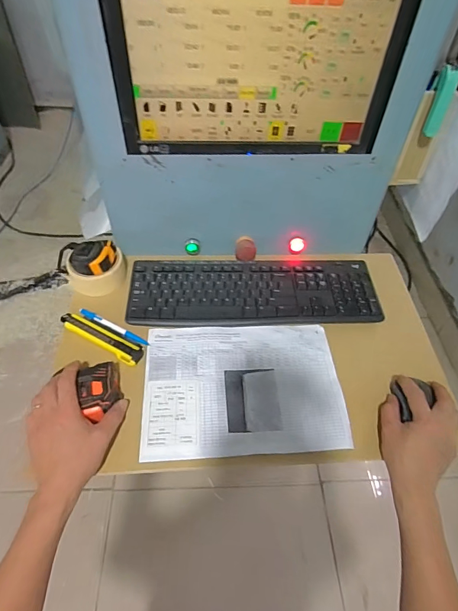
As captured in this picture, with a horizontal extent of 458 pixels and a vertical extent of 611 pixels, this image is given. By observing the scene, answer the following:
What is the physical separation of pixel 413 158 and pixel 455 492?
172.5cm

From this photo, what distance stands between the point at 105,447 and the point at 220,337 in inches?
9.38

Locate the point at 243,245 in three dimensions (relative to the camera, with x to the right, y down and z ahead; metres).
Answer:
(0.027, -0.109, 0.694)

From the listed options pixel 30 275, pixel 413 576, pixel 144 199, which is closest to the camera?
pixel 413 576

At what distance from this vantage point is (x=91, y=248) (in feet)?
2.09

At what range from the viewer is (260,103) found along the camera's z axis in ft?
1.75

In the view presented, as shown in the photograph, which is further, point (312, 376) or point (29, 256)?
point (29, 256)

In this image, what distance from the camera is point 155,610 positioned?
1257 mm

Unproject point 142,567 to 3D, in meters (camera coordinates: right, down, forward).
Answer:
(-0.300, 0.914, 1.319)

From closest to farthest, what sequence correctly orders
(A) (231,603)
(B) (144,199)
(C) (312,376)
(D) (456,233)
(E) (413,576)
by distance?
(E) (413,576) → (C) (312,376) → (B) (144,199) → (A) (231,603) → (D) (456,233)

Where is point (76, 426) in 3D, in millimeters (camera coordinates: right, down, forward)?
(-189, 149, 466)

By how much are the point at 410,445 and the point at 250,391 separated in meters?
0.22

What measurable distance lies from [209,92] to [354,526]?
145.0cm

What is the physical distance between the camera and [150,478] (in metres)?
1.46

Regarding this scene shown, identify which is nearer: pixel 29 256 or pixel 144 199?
pixel 144 199

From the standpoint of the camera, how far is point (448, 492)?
5.762 feet

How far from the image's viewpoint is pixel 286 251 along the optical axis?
732 millimetres

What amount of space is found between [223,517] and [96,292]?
3.779 feet

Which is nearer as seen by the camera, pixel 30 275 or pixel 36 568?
pixel 36 568

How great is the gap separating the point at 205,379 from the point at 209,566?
1.12 meters

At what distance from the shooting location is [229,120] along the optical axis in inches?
21.56

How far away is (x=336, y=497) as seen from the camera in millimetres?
1430

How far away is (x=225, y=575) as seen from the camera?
52.30 inches
